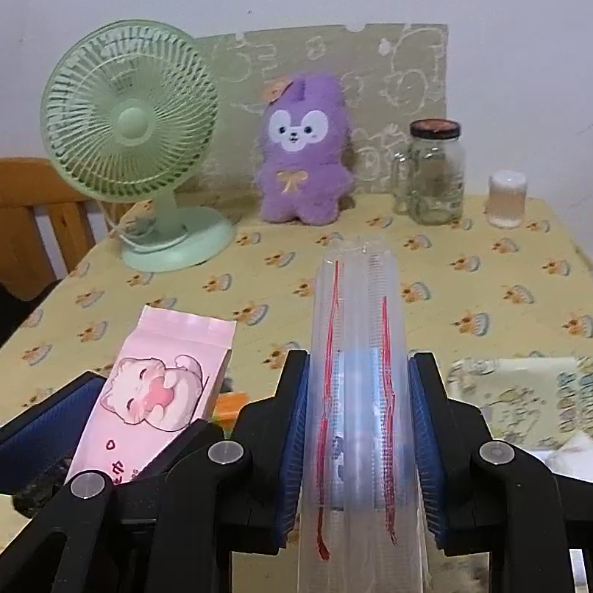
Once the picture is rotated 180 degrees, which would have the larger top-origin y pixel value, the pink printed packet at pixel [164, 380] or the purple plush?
The purple plush
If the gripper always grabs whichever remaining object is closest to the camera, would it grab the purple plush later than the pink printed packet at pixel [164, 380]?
Yes
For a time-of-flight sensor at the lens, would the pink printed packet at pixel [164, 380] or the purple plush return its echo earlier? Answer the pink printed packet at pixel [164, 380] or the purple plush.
The pink printed packet
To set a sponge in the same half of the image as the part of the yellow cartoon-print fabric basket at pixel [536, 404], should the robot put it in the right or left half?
Right
